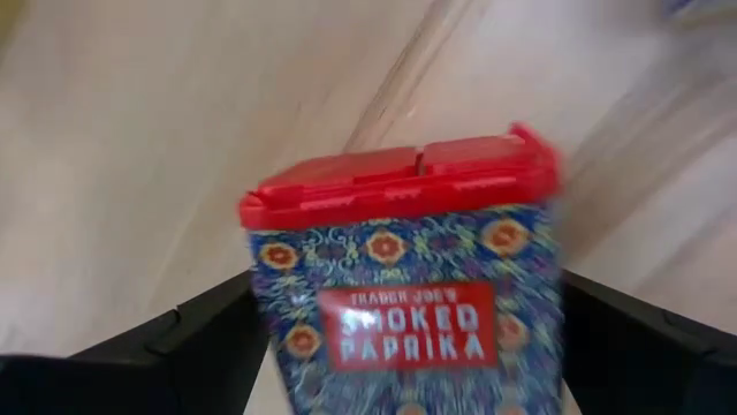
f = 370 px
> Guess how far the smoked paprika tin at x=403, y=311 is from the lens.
0.078 m
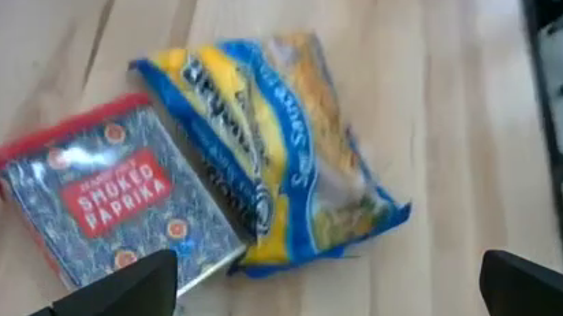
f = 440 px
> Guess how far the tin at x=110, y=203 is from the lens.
0.167 m
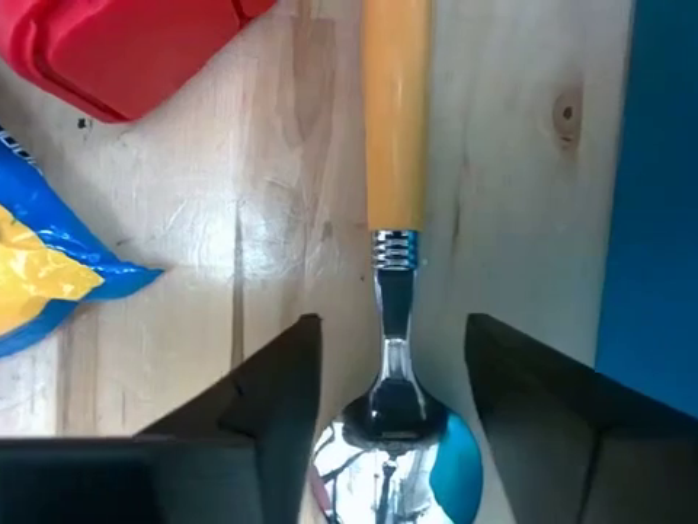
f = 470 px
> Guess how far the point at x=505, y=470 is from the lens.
0.086 m
